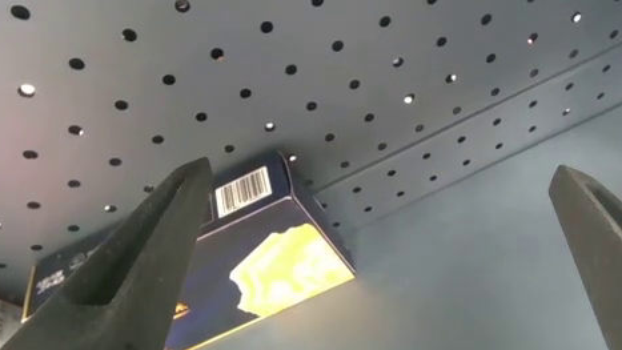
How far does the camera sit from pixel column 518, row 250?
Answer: 0.255 meters
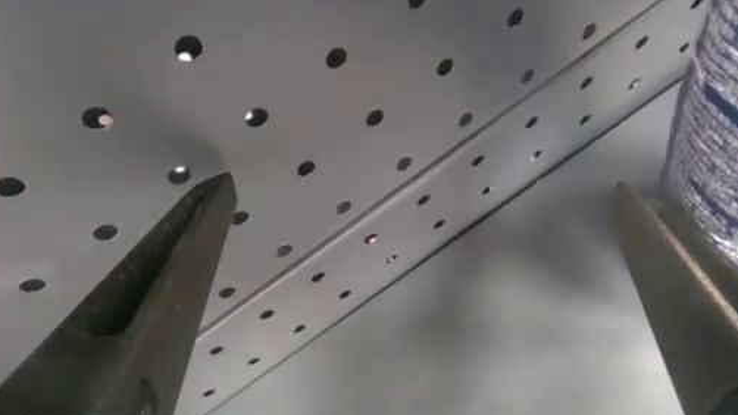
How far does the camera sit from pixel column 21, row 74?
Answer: 0.085 meters
